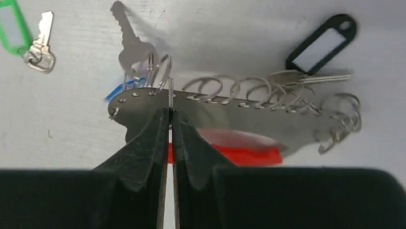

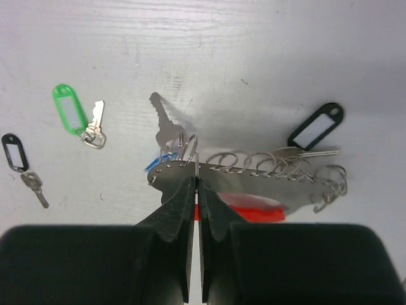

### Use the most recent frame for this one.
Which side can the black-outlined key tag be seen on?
right

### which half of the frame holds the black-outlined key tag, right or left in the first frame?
right

